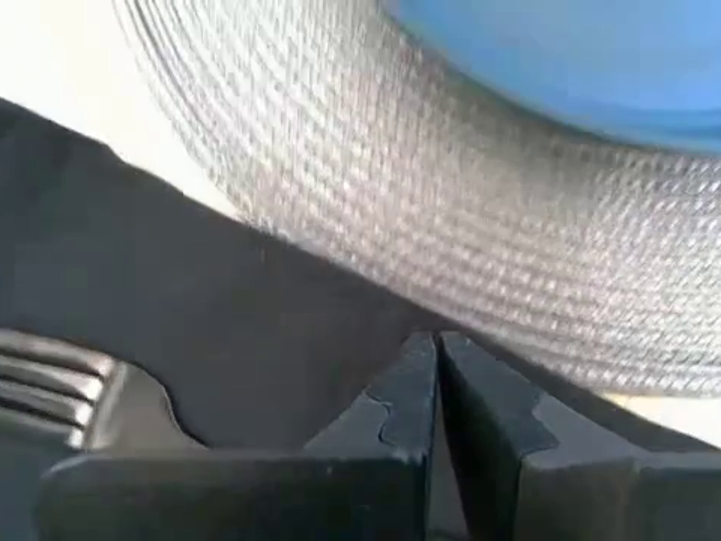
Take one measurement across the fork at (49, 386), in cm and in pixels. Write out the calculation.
True size: about 2.7 cm
Endpoints: (37, 434), (62, 341)
Apparent size = sqrt((62 - 37)^2 + (434 - 341)^2) = 96 px
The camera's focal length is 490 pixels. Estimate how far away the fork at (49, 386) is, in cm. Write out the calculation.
Depth = focal length * true size / apparent size = 490 * 2.7 / 96 = 13.8 cm
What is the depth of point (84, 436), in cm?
13.6
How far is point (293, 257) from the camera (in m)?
0.147
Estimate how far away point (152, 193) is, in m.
0.152
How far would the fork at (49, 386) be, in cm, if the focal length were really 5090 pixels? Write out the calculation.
Depth = focal length * true size / apparent size = 5090 * 2.7 / 96 = 143.2 cm
